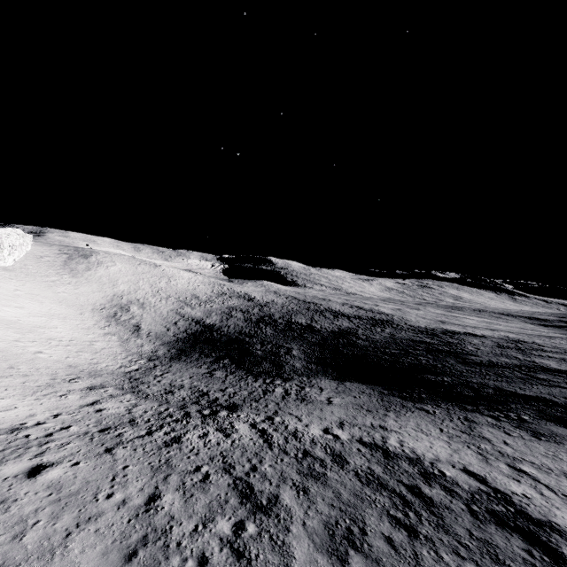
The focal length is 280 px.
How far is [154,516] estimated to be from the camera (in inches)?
378

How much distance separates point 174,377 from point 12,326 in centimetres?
2427

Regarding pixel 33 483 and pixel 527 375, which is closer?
pixel 33 483

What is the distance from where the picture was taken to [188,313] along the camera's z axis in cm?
7150

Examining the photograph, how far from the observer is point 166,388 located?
30547 mm

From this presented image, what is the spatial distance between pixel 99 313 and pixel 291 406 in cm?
5270

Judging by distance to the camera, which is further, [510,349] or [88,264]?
[88,264]

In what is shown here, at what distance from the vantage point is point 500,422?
20938 mm

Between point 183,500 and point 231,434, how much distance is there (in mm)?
7678

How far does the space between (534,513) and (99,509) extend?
52.7ft

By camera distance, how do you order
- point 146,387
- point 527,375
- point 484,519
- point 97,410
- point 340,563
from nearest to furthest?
point 340,563, point 484,519, point 97,410, point 146,387, point 527,375

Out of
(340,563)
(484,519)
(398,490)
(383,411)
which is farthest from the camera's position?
(383,411)

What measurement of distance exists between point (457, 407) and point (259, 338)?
38.9m

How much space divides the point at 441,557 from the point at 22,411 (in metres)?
24.3

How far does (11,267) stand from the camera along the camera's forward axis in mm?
58812

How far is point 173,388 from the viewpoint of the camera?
101 ft

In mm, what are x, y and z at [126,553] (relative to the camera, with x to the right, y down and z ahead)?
(-4424, 7590, 7977)

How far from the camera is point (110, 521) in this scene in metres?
9.20

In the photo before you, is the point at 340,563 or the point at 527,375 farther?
the point at 527,375

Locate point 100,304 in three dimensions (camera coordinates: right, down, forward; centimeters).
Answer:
(-4082, 464, 6325)

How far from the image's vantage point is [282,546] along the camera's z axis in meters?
8.70

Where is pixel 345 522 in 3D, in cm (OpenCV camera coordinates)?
(220, 842, 999)

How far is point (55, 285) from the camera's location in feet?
202
